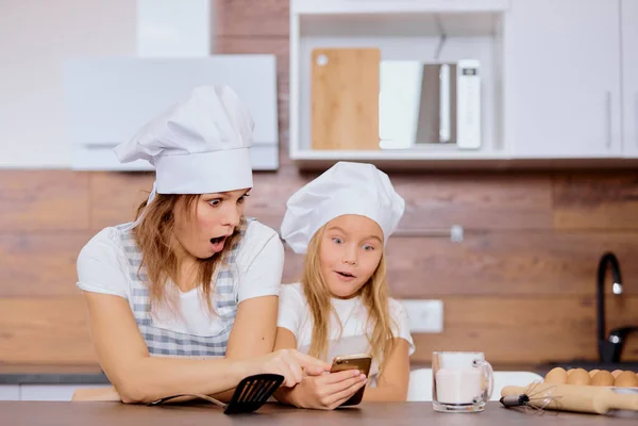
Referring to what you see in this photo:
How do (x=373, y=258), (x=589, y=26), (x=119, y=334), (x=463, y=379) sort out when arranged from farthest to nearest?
(x=589, y=26)
(x=373, y=258)
(x=119, y=334)
(x=463, y=379)

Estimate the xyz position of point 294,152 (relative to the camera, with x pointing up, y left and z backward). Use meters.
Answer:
(0.19, 0.08, -2.62)

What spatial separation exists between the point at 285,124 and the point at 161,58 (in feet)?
1.60

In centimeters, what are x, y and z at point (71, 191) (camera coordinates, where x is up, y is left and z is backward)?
(8, 85, -291)

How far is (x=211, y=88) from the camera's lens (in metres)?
1.52

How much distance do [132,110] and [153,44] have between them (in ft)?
0.72

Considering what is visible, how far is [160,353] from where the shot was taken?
158cm

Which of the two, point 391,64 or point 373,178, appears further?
point 391,64

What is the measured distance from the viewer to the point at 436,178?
2908 mm

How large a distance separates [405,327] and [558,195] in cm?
121

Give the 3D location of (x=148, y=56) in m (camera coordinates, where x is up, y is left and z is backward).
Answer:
(0.49, 0.54, -2.66)

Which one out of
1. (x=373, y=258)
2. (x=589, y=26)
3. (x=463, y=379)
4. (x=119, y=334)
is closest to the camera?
(x=463, y=379)

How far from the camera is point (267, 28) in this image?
2.91m

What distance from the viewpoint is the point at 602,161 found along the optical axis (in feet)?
8.92

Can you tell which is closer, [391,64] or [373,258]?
[373,258]

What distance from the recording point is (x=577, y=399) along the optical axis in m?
1.17

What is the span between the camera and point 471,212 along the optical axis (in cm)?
290

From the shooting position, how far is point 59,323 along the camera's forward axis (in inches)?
113

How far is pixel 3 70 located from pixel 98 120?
20.6 inches

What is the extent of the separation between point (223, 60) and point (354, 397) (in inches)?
63.6

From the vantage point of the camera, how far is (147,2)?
8.73ft

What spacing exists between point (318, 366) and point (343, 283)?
0.65 metres

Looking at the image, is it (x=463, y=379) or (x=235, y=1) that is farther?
(x=235, y=1)
